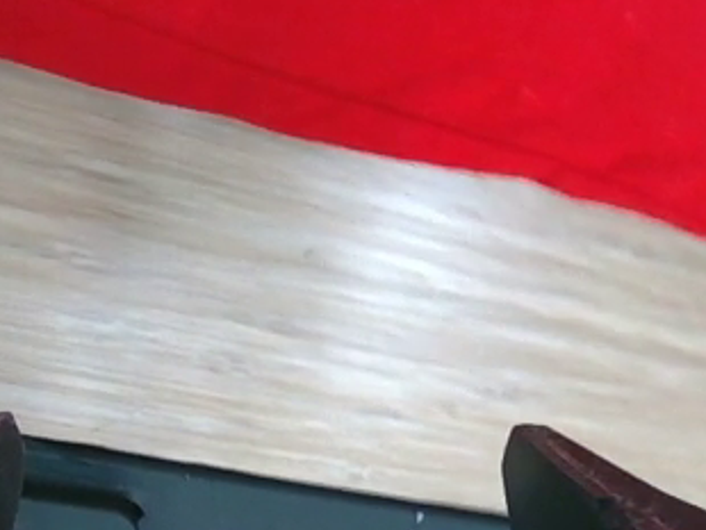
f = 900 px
### Please report the distance between the lens and point (536, 522). [cm] No need to be exact. Spell it out.
Thirteen centimetres.

### Quick sanity check: point (112, 271) more than 11 centimetres out from the camera?
Yes.

### How far from the camera would you say point (265, 433) is, in cm? No need to be exact. Spell it out.
Twenty-five centimetres.

### Give the depth of point (543, 42) relative to the camera. [cm] No need to be exact. Spell it out.
Twenty-three centimetres.

### What is the direct line distance between point (265, 433) and point (112, 271), in cm? No need to be exact. Spell it out.
Six centimetres.

### Can you measure point (12, 271) to point (568, 108), in cm? No need to be exact. Spell it out.
Fifteen centimetres.

